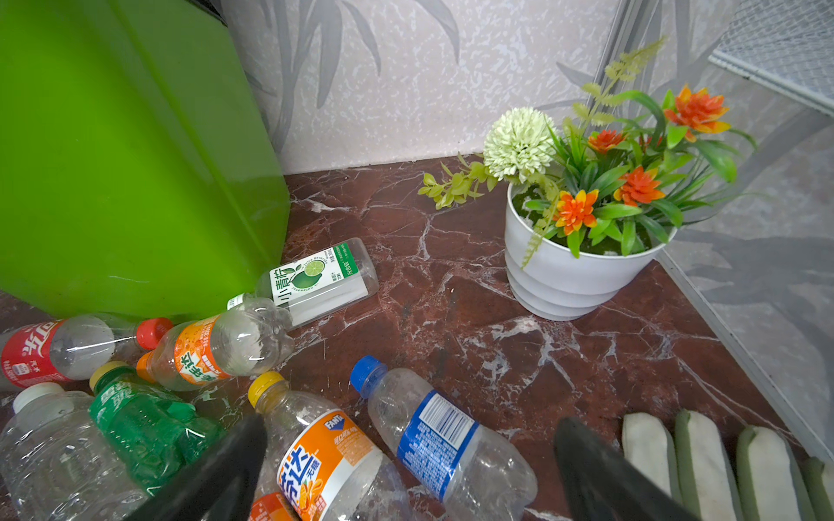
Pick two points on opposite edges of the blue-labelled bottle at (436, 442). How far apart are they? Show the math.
Actual size: about 5.5 cm
Endpoints: (407, 468), (467, 415)
Size in pixels = sqrt((467 - 407)^2 + (468 - 415)^2) = 80 px
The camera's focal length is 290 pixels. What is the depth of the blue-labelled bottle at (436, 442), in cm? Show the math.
Depth = focal length * actual size / size in pixels = 290 * 5.5 / 80 = 19.9 cm
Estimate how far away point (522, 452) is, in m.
0.240
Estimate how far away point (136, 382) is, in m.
0.259
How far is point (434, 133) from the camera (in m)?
0.537
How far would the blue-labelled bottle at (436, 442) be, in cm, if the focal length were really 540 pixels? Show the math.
Depth = focal length * actual size / size in pixels = 540 * 5.5 / 80 = 37.1 cm
